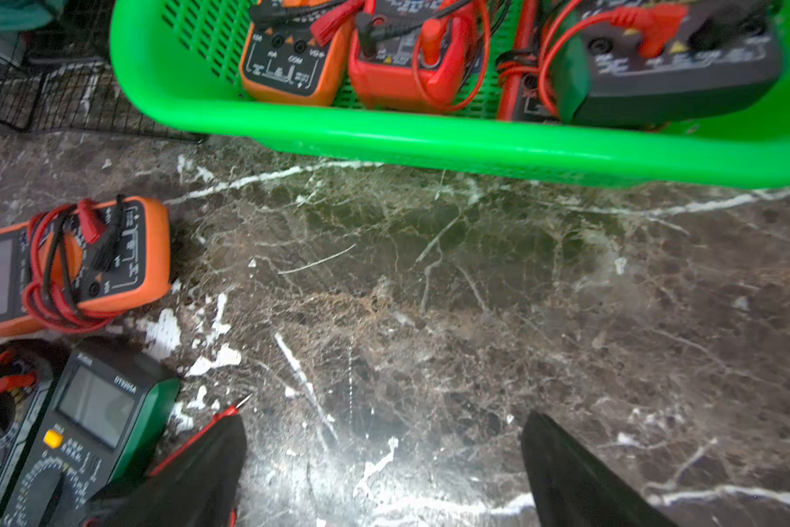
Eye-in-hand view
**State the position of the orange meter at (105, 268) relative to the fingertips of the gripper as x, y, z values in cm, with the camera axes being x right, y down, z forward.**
(-20.2, -4.8, 12.0)

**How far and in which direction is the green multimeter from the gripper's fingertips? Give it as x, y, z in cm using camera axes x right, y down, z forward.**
(-20.5, 5.9, 12.1)

